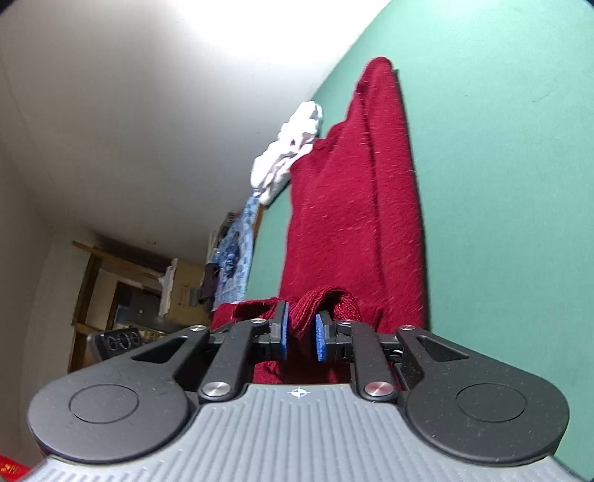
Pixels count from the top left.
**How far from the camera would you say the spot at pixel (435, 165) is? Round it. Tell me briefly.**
Roughly 19 centimetres.

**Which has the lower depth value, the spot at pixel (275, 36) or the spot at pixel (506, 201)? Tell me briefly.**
Pretty sure it's the spot at pixel (506, 201).

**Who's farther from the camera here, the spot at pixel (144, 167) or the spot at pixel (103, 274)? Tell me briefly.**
The spot at pixel (103, 274) sits farther back.

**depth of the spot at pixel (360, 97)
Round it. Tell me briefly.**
Around 28 centimetres.

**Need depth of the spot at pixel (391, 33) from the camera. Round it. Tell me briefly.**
32 centimetres, roughly.

